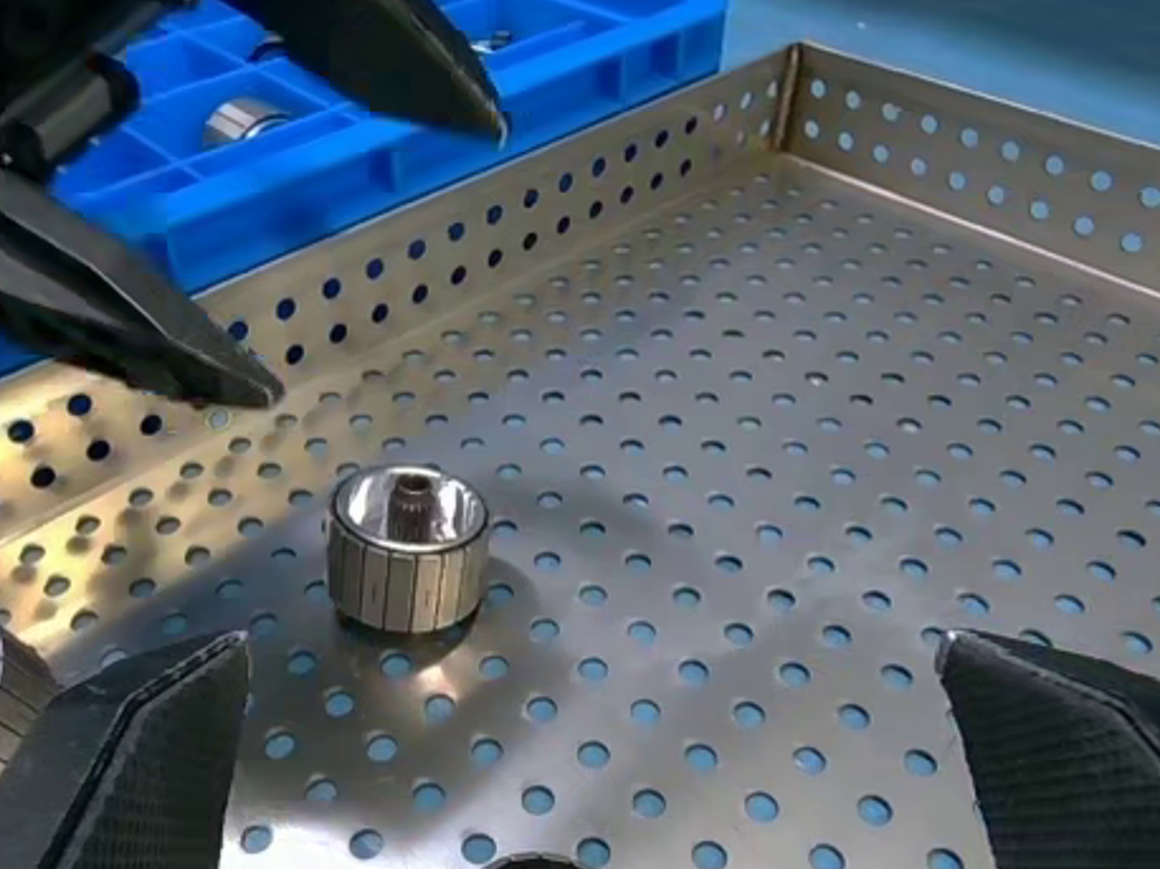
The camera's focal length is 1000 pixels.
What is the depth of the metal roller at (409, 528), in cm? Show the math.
Physical size ~ 3.6 cm
Edge pixels: (409, 467), (409, 632)
Apparent size = 632 - 467 = 165 px
Distance = focal length * physical size / apparent size = 1000 * 3.6 / 165 = 21.8 cm
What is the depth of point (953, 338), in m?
0.300
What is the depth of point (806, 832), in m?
0.190
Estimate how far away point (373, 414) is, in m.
0.285
